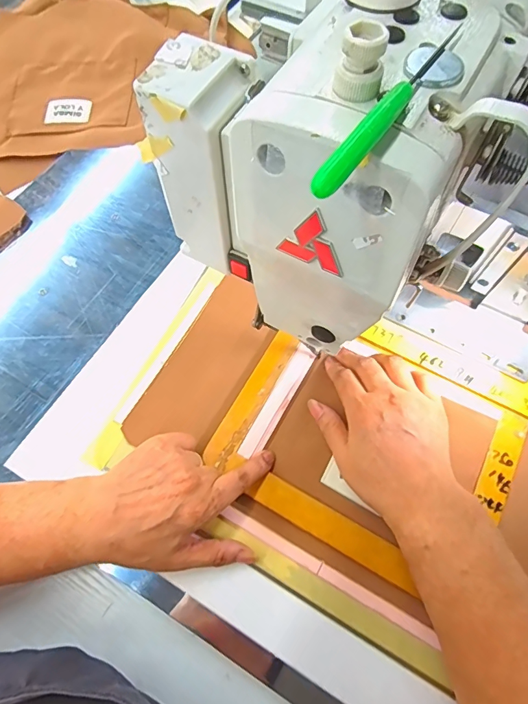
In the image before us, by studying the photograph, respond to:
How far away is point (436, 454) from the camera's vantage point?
1.012ft

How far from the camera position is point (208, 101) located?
0.19 meters

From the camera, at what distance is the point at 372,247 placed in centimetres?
19.1

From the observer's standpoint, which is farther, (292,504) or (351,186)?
(292,504)

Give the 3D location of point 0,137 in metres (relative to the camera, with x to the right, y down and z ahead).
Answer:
(-0.353, -0.288, 0.552)

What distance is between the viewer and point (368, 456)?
1.009 ft

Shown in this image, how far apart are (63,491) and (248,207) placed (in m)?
0.23

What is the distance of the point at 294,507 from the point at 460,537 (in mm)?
127

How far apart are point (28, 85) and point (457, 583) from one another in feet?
2.52

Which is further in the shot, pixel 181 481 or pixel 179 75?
pixel 181 481

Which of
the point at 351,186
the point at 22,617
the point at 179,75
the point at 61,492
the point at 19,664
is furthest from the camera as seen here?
the point at 22,617

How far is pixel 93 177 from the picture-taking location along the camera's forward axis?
0.49m

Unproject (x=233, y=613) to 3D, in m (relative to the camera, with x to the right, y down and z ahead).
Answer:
(-0.024, 0.204, 0.322)

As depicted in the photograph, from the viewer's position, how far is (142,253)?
18.07 inches

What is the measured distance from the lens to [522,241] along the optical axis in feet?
1.09

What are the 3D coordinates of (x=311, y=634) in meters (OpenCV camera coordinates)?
(0.036, 0.214, 0.313)

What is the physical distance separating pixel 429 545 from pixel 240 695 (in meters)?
0.19

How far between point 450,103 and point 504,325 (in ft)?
0.93

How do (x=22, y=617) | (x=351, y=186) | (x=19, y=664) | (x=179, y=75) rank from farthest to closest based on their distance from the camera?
(x=22, y=617) > (x=19, y=664) > (x=179, y=75) > (x=351, y=186)

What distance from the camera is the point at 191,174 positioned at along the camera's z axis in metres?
0.22

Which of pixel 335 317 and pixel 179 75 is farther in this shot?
pixel 335 317

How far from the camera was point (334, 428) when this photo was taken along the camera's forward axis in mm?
351

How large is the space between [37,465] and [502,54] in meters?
0.43
